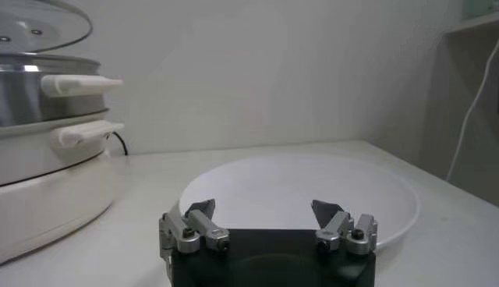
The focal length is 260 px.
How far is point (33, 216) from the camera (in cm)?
28.0
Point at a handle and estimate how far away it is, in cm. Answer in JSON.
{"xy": [59, 85], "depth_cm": 27.4}
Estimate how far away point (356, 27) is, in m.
0.654
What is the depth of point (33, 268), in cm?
27.1
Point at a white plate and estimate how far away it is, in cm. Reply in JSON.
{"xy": [263, 189], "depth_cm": 42.4}
